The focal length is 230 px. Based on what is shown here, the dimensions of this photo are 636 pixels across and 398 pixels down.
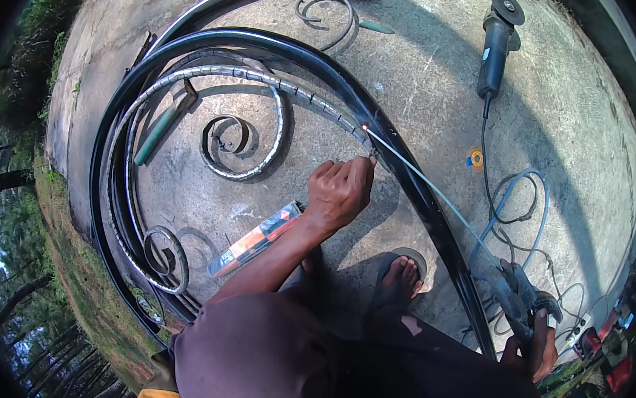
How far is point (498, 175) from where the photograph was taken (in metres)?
0.412

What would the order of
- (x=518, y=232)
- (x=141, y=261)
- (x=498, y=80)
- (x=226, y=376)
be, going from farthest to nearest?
1. (x=141, y=261)
2. (x=518, y=232)
3. (x=498, y=80)
4. (x=226, y=376)

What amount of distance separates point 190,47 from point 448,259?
66.0 centimetres

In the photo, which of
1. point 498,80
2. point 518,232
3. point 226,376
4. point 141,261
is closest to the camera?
point 226,376

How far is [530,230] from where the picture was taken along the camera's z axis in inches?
16.88

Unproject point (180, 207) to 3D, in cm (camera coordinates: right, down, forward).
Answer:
(-35.9, 2.2, 52.9)

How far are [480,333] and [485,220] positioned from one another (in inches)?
11.86

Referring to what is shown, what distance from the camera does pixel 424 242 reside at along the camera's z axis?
1.531ft

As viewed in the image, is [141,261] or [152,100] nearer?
[152,100]

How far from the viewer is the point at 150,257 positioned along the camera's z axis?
0.472m

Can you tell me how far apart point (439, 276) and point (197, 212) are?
0.616 meters

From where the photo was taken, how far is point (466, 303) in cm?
39.7

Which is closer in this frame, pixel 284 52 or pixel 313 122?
pixel 284 52

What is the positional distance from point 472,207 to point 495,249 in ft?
0.491

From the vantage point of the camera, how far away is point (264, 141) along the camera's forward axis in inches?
18.21

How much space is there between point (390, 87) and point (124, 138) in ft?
2.391

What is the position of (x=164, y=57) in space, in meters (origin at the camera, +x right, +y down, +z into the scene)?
(-0.345, -0.316, 0.360)

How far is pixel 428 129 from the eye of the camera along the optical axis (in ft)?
1.359

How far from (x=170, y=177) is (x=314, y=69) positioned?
0.449 metres

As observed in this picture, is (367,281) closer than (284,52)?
No

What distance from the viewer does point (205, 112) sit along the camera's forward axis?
0.466m

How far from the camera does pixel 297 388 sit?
9.4 centimetres

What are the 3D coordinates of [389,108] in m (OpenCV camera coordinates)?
(0.139, -0.178, 0.416)
